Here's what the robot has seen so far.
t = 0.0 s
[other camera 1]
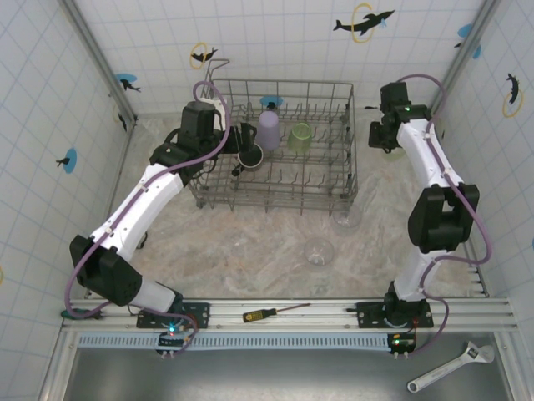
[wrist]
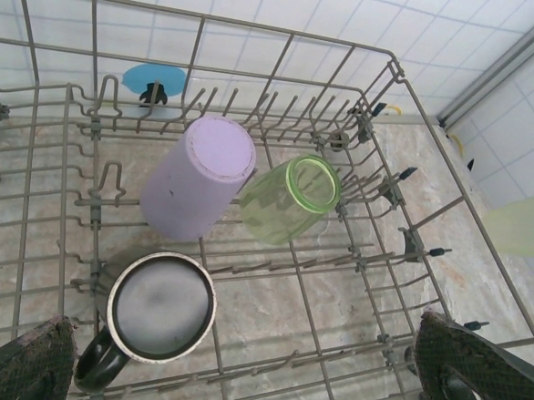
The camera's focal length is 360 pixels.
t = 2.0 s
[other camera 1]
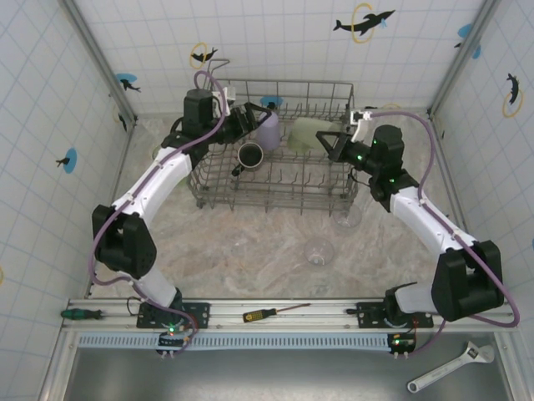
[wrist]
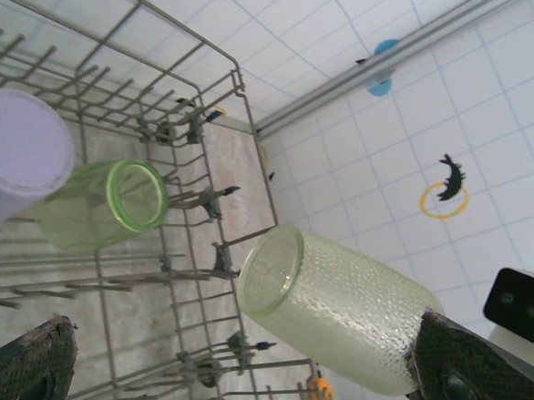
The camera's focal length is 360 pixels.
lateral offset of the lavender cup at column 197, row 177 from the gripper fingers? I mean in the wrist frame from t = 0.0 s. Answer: Approximately 0.036 m to the left.
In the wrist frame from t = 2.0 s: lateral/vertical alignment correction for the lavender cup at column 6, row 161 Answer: Jog 0.123 m to the left and 0.012 m up.
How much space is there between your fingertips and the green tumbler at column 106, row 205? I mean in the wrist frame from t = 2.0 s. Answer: Around 0.213 m to the green tumbler at column 106, row 205.
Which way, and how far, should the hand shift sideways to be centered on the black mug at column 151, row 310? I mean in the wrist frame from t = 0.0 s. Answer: That's 0.065 m to the left.
